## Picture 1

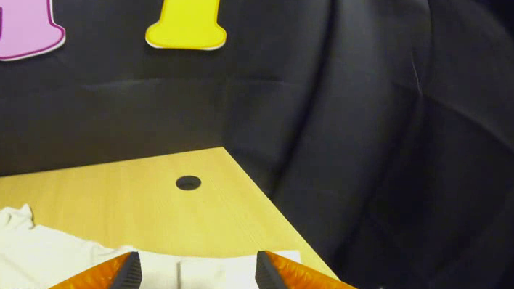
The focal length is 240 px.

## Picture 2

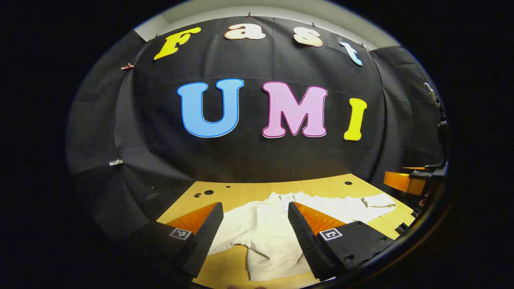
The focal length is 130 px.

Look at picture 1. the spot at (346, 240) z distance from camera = 25.4 inches
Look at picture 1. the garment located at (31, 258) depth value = 7.0 inches
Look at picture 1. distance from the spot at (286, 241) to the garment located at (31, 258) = 16.4 inches
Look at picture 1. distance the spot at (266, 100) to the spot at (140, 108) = 12.5 inches
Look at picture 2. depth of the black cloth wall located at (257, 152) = 25.5 inches
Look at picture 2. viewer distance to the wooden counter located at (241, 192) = 24.9 inches
